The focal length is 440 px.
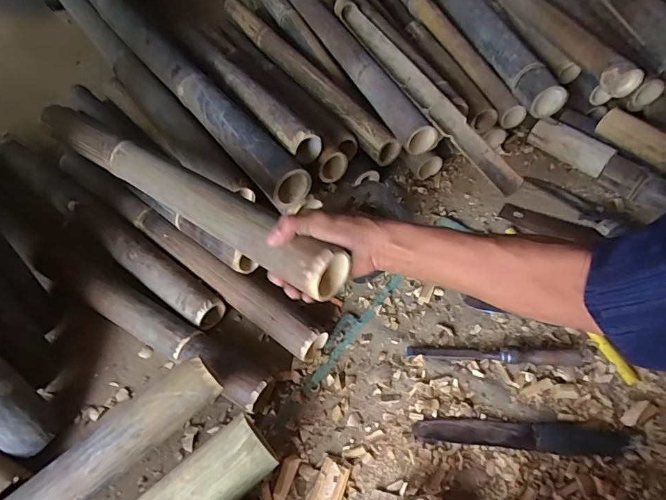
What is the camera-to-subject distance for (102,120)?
95.9 centimetres

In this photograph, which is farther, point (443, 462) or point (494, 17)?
point (494, 17)

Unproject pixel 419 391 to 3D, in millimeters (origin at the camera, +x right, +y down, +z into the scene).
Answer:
(122, 199, 612)

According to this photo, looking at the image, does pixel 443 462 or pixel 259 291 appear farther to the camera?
pixel 259 291

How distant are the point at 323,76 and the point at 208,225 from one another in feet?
1.628

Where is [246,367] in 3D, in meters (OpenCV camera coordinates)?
(-0.125, 0.169, 0.630)

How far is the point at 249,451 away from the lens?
50.3cm

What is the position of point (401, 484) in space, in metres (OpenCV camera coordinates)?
(0.086, 0.295, 0.550)

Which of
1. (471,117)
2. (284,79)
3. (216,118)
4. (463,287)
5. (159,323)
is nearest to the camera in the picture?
(463,287)

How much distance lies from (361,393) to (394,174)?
0.450 metres

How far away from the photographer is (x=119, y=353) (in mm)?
692

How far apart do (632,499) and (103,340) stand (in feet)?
2.503

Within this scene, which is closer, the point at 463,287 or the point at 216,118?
the point at 463,287

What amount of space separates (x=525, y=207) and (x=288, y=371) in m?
0.515

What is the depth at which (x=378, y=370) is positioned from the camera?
634mm

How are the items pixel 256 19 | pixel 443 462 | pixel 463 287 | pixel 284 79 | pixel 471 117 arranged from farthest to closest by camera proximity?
pixel 256 19, pixel 284 79, pixel 471 117, pixel 443 462, pixel 463 287

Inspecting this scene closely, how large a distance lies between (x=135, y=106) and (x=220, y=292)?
518mm

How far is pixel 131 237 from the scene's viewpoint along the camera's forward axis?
2.466 feet

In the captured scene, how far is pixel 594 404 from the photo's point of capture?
0.590 meters

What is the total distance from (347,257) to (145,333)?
375 millimetres

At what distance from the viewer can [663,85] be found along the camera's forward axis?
727mm

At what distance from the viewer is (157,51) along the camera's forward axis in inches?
33.96

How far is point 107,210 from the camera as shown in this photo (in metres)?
0.800
